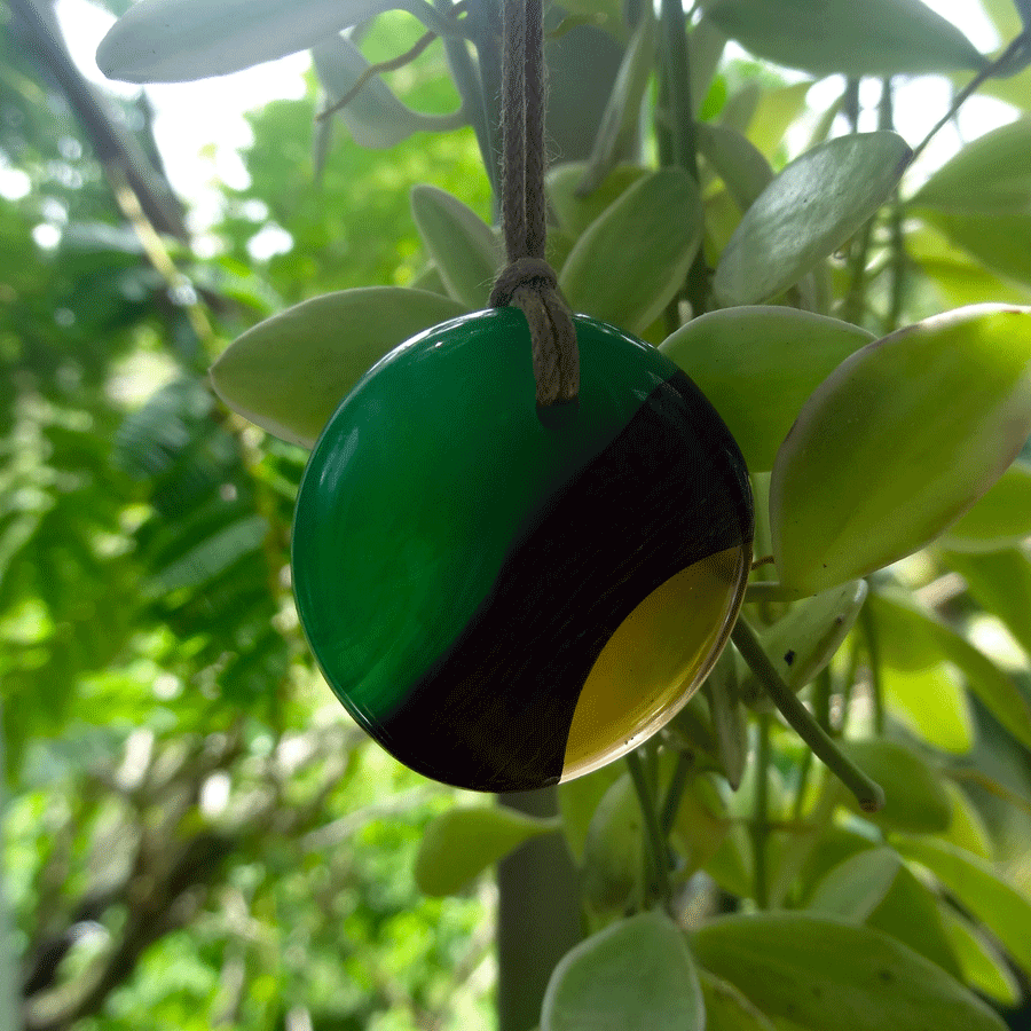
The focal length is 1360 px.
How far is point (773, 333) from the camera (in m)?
0.119
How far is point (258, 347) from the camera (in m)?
0.133
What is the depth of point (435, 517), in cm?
10.7
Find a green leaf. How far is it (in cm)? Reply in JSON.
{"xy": [319, 355], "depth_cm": 13.3}
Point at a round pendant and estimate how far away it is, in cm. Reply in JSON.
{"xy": [520, 552], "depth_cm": 10.7}
